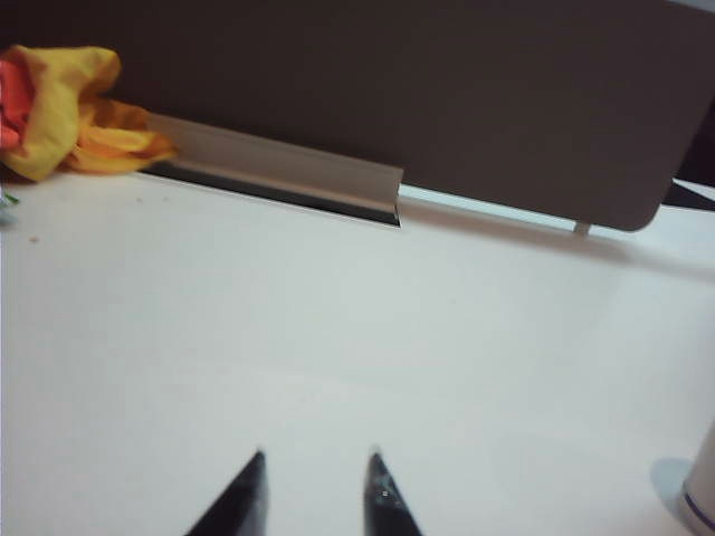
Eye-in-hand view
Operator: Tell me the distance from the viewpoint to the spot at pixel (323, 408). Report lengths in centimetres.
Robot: 34.6 centimetres
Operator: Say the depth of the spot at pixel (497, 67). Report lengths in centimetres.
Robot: 69.7 centimetres
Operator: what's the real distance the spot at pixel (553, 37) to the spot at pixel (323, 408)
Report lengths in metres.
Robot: 0.593 metres
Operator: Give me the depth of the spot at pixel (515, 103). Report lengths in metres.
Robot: 0.722 metres
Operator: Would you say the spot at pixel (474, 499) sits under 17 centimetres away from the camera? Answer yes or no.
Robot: no
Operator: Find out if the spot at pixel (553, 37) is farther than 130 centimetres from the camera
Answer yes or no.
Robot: no
